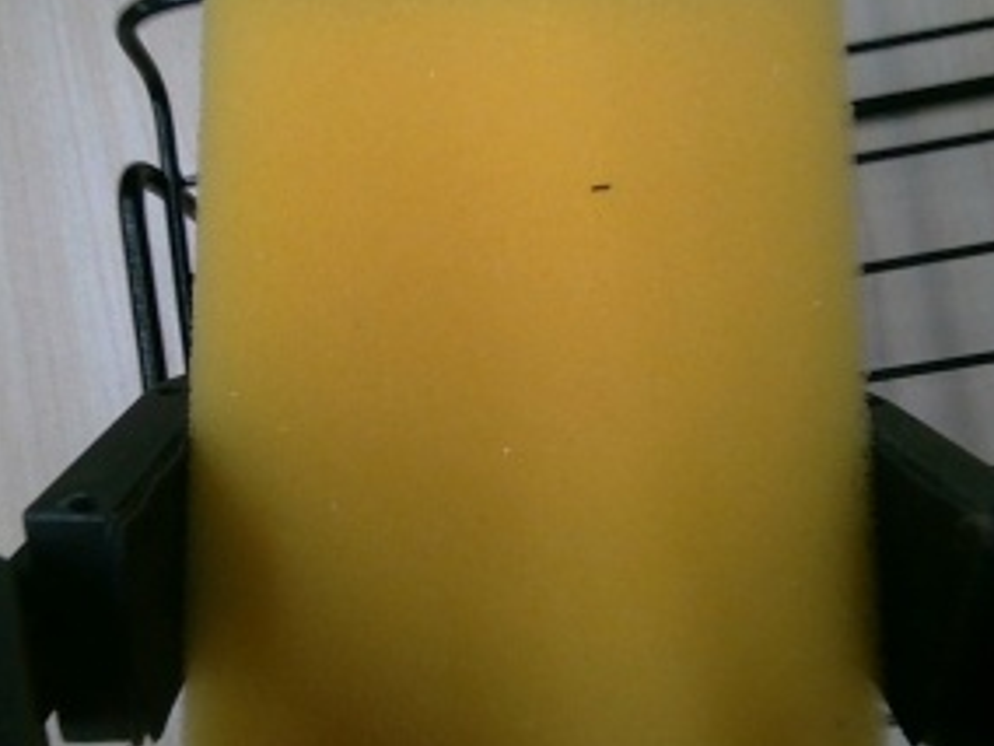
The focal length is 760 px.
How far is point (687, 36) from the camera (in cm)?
7.4
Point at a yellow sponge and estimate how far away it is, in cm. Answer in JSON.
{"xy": [530, 565], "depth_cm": 7.3}
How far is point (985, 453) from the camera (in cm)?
15.0
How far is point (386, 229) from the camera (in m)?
0.074
